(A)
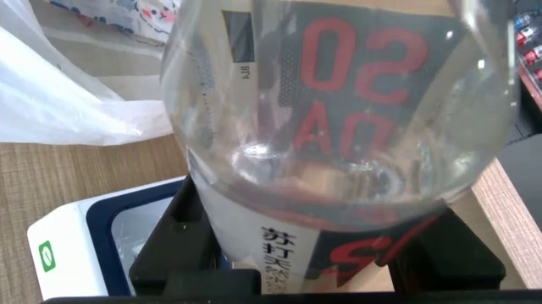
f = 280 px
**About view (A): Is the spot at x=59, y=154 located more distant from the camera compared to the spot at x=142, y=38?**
no

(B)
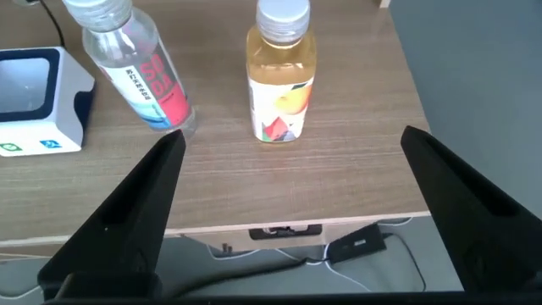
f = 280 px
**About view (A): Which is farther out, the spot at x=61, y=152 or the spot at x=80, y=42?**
the spot at x=80, y=42

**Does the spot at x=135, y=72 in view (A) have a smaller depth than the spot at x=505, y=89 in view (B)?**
yes

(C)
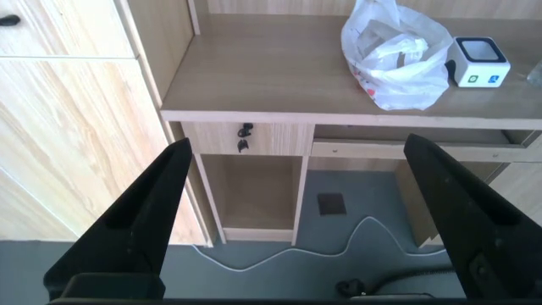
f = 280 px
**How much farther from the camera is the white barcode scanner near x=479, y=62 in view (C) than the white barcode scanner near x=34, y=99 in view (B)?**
250 mm

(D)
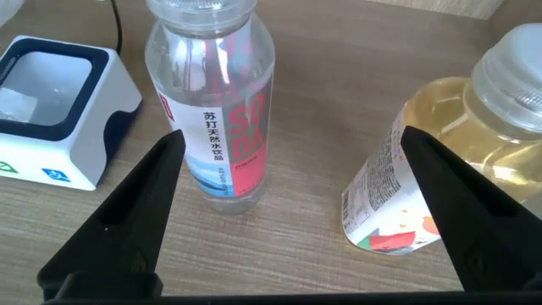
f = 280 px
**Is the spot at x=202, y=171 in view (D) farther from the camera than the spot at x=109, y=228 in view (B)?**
yes

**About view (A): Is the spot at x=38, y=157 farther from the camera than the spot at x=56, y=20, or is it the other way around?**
the spot at x=56, y=20

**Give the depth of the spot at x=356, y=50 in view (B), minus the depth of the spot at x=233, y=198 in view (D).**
207 mm

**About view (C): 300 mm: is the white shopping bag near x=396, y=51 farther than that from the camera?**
yes

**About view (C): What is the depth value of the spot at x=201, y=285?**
935 mm

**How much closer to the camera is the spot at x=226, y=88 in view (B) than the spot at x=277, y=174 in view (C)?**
706 mm

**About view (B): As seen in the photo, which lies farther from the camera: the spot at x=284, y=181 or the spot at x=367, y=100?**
the spot at x=367, y=100

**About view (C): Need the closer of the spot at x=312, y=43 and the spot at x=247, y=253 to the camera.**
the spot at x=312, y=43

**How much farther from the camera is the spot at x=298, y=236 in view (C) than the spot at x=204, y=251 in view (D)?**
816 mm

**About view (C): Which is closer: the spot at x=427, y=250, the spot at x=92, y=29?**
the spot at x=92, y=29

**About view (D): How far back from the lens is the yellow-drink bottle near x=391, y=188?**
163 mm

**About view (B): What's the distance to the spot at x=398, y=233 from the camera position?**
964 mm

